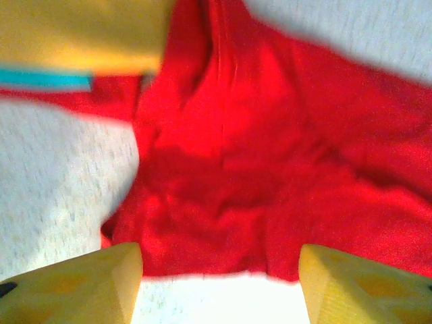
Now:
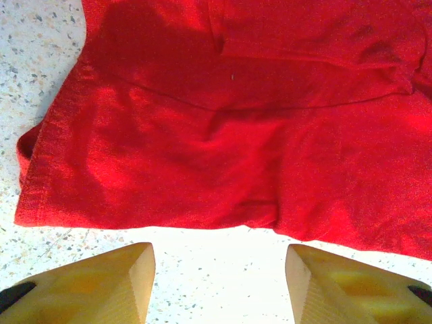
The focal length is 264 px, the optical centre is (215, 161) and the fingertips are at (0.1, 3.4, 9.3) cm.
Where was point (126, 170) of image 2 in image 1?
[165, 243]
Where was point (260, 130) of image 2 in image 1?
[251, 213]
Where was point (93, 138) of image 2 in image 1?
[145, 225]
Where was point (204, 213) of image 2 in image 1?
[218, 266]
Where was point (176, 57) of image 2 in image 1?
[194, 174]
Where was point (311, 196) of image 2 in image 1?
[290, 253]
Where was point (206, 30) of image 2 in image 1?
[212, 157]
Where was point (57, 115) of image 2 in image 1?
[124, 213]
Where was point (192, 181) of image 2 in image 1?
[208, 247]
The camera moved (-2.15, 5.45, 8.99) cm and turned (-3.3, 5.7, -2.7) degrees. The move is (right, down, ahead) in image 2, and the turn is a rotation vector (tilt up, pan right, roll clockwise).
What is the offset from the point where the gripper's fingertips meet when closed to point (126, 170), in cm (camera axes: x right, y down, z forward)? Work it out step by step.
In image 1: (165, 243)
Lens distortion: small
Without the rotation = (165, 243) rotated by (3.3, -5.7, 2.7) degrees = (135, 225)
Parallax in y = 225 − 170 = 55 px
Pixels from centre = 225 − 161 = 64 px
Depth = (focal length × move down − pixels from centre × move ahead) ÷ parallax = (264 × 5.45 − 64 × 8.99) ÷ 55 = (1438.8 − 575.36) ÷ 55 = 863.44 ÷ 55 = 15.7 cm
Right of the camera = (x − centre x) × depth ÷ focal length = (126 − 215) × 15.7 ÷ 264 = -5.3 cm
Down from the camera = (y − centre y) × depth ÷ focal length = (170 − 161) × 15.7 ÷ 264 = 0.5 cm
From the fingertips = (right, down, depth) − fingertips = (-5.3, 0.5, 15.7) − (0.1, 3.4, 9.3) = (-5.4, -2.9, 6.4) cm
If I closed now, would that point be between the fingertips? no
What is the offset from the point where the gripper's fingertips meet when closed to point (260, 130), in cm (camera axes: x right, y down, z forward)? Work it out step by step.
In image 1: (251, 213)
Lens distortion: small
Without the rotation = (251, 213) rotated by (3.3, -5.7, 2.7) degrees = (222, 198)
Parallax in y = 198 − 130 = 68 px
Pixels from centre = 198 − 161 = 37 px
Depth = (focal length × move down − pixels from centre × move ahead) ÷ parallax = (264 × 5.45 − 37 × 8.99) ÷ 68 = (1438.8 − 332.63) ÷ 68 = 1106.17 ÷ 68 = 16.3 cm
Right of the camera = (x − centre x) × depth ÷ focal length = (260 − 215) × 16.3 ÷ 264 = 2.8 cm
Down from the camera = (y − centre y) × depth ÷ focal length = (130 − 161) × 16.3 ÷ 264 = -1.9 cm
From the fingertips = (right, down, depth) − fingertips = (2.8, -1.9, 16.3) − (0.1, 3.4, 9.3) = (2.7, -5.3, 7.0) cm
If I closed now, would that point be between the fingertips? no
